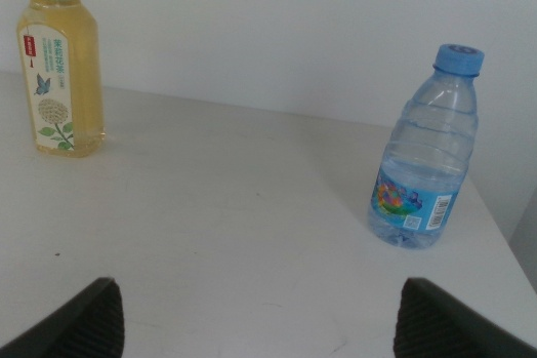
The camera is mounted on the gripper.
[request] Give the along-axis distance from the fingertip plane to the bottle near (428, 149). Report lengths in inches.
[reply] 9.6 in.
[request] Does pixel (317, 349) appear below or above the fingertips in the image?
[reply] Below.
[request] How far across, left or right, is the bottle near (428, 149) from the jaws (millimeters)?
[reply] Right by 138 mm.
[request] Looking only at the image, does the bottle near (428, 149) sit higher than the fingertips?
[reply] Yes.
